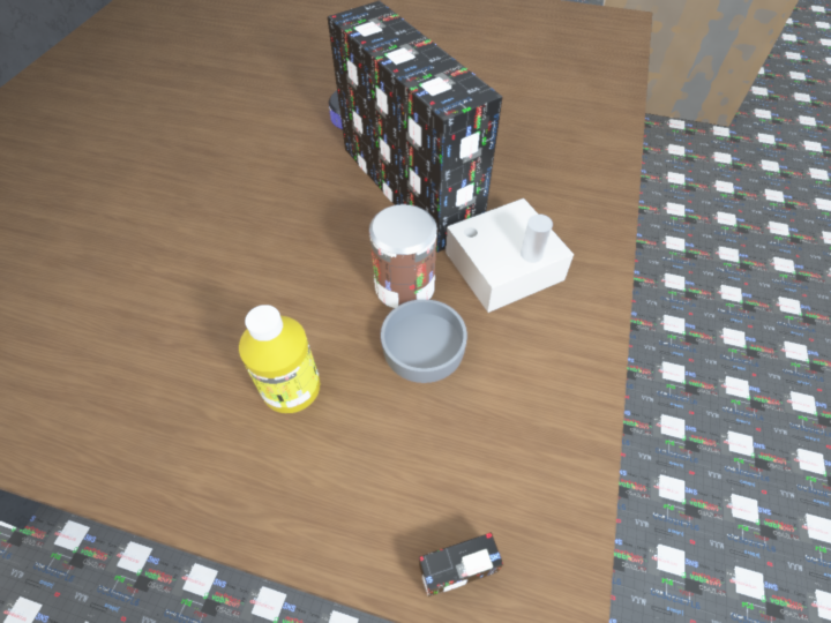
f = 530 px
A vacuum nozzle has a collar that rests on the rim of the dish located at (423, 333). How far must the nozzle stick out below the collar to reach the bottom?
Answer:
2 cm.
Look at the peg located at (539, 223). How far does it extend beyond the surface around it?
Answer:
5 cm.
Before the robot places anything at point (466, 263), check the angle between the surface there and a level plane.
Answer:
89°.
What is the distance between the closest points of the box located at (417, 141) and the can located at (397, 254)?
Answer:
3 cm.
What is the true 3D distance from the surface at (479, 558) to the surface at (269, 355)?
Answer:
26 cm.
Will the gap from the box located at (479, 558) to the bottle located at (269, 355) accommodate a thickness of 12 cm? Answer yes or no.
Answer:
Yes.
